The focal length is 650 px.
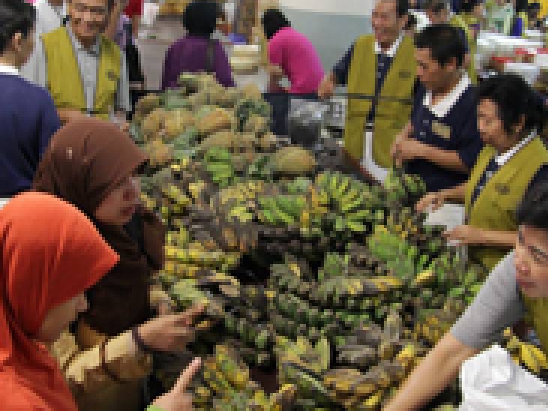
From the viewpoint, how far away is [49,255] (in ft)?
4.11

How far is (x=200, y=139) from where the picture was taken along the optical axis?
137 inches

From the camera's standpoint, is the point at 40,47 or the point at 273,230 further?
the point at 40,47

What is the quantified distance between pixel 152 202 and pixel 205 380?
41.5 inches

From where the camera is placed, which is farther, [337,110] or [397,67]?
[337,110]

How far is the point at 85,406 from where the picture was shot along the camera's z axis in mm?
1654

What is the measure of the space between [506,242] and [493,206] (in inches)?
7.8

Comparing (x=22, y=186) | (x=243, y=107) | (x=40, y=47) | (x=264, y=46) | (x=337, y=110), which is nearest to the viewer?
(x=22, y=186)

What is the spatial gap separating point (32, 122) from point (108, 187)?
0.92 meters

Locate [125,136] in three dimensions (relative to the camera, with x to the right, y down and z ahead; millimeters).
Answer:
(-425, -196, 1824)

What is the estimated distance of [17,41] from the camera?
257cm

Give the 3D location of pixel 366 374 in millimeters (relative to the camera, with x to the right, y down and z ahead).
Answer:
(247, 451, 1763)

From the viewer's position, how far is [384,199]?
2775mm

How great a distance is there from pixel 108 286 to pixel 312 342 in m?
0.63

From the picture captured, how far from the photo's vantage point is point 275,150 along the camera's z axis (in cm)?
348

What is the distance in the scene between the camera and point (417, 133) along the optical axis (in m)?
3.57

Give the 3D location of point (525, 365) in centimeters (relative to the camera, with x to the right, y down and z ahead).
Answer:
(72, 46, 192)

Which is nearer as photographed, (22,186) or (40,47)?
(22,186)

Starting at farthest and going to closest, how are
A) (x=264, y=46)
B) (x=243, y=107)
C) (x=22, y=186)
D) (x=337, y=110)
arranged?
(x=264, y=46) > (x=337, y=110) > (x=243, y=107) > (x=22, y=186)

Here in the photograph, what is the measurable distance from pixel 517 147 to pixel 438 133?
2.50ft

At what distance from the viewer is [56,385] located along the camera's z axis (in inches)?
53.4

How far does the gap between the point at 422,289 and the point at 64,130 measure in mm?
1238

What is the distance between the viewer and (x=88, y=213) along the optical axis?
5.90 feet
